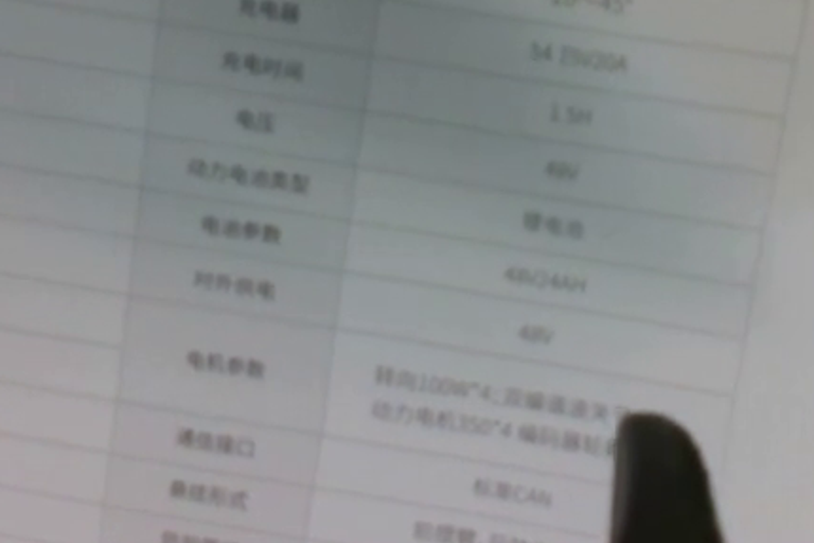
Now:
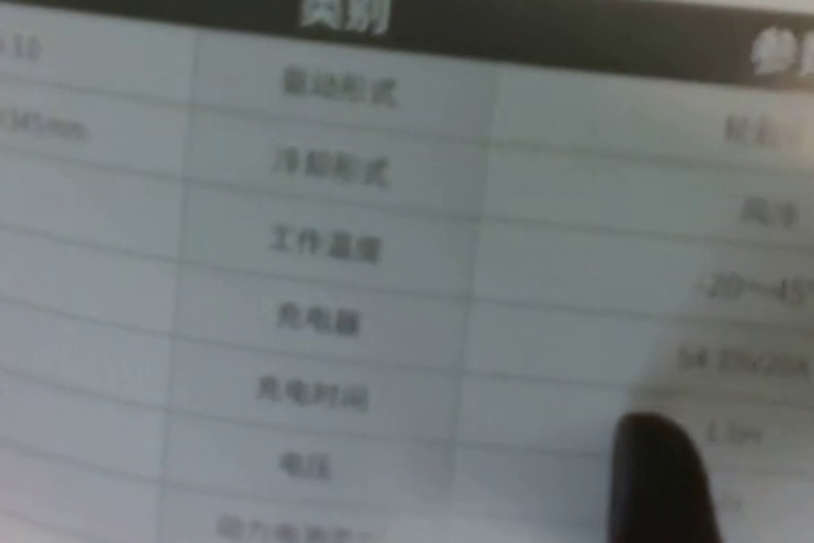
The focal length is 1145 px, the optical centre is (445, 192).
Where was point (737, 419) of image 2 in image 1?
[574, 104]
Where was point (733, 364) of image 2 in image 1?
[572, 63]
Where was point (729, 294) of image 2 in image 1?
[571, 11]
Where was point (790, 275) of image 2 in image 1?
out of view
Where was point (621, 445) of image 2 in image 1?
on the gripper
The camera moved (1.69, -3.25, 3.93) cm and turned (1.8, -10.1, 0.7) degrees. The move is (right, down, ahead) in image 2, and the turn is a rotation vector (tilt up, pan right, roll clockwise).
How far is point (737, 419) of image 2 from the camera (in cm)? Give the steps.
In image 1: (574, 104)
Lens distortion: small
Without the rotation = (574, 104) rotated by (-1.8, 10.1, -0.7) degrees = (783, 135)
Disparity in y = 135 - 419 = -284 px
Pixels from centre = 135 - 192 = -57 px
Depth = (focal length * move down - pixels from centre * move ahead) / disparity = (1145 * (-3.25) - (-57) * 3.93) / (-284) = (-3721.25 - (-224.01)) / (-284) = -3497.24 / (-284) = 12.3 cm
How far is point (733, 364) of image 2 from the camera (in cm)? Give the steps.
In image 1: (572, 63)
Lens distortion: small
Without the rotation = (572, 63) rotated by (-1.8, 10.1, -0.7) degrees = (780, 93)
Disparity in y = 93 - 364 = -271 px
Pixels from centre = 93 - 192 = -99 px
Depth = (focal length * move down - pixels from centre * move ahead) / disparity = (1145 * (-3.25) - (-99) * 3.93) / (-271) = (-3721.25 - (-389.07)) / (-271) = -3332.18 / (-271) = 12.3 cm
